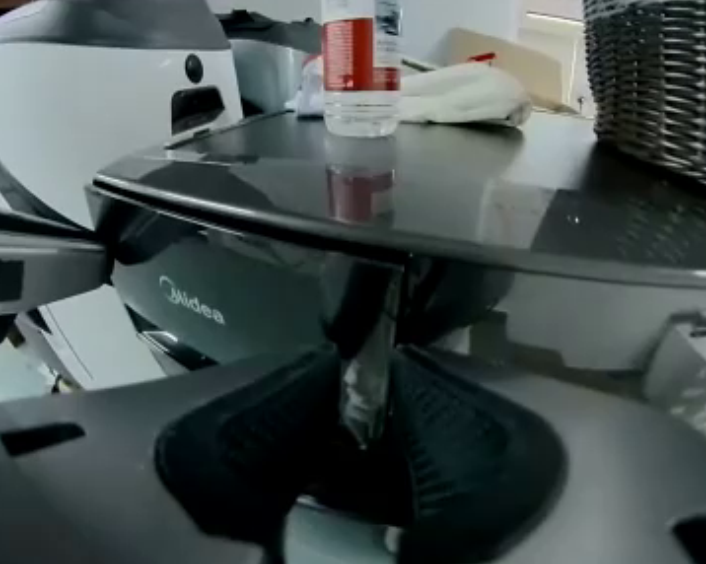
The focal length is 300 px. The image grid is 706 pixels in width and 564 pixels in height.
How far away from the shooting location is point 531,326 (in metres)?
0.096

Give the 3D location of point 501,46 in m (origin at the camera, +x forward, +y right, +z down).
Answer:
(0.988, 0.705, -1.054)

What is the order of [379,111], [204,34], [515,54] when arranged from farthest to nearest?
1. [515,54]
2. [204,34]
3. [379,111]

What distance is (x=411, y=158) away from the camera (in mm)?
148

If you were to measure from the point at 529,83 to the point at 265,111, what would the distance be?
1182mm

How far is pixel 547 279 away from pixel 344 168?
0.333ft

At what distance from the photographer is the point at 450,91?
0.272 meters

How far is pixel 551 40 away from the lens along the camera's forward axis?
105.96 inches

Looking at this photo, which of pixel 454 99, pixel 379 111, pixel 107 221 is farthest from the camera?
pixel 454 99

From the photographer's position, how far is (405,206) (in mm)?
114

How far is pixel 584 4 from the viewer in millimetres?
174

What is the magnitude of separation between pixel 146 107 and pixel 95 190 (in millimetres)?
337

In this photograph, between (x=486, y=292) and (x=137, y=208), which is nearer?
(x=486, y=292)

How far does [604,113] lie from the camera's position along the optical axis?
200 mm

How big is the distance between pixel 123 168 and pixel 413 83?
308 millimetres

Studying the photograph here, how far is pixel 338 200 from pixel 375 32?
0.469 feet

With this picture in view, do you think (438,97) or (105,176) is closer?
(105,176)

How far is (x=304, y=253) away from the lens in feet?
0.353

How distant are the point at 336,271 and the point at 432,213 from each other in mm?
43

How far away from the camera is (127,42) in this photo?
0.277 meters

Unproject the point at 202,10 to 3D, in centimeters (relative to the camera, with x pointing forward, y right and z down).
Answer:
(38.7, -31.2, -50.6)

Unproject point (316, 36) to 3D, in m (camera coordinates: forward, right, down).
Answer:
(0.879, -0.154, -0.928)

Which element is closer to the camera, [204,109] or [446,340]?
[446,340]
